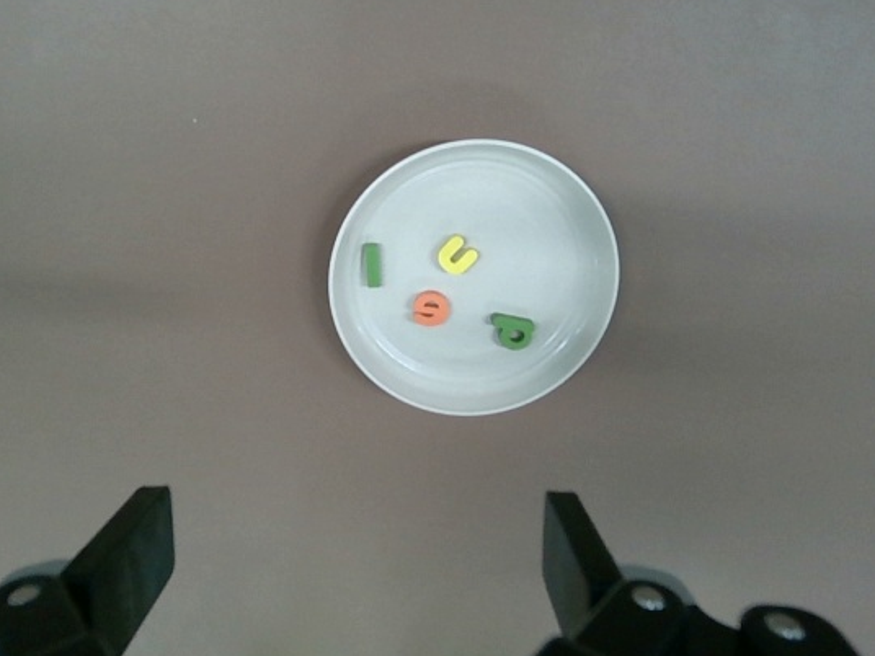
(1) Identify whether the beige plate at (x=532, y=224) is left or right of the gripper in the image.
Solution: Right.
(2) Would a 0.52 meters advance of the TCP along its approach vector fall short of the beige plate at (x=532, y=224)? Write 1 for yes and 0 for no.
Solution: 0
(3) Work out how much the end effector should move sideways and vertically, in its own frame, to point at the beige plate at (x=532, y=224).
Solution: Right 0.101 meters, up 0.063 meters.
